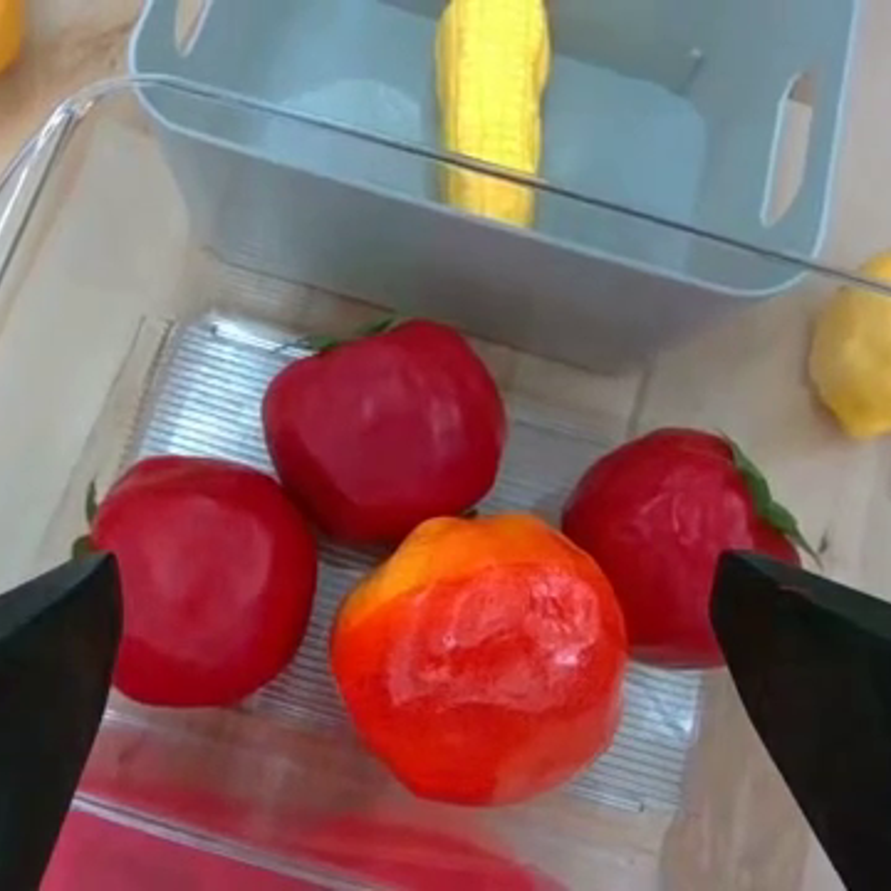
If a robot that mixes up left and right were told to grab the one on the right in this view, which of the orange oval fruit at x=476, y=634 or the red round fruit at x=201, y=528 would it grab?
the red round fruit
If this photo were flipped left-to-right, would the orange oval fruit at x=476, y=634 appear to the left or right of the red round fruit at x=201, y=528?
left
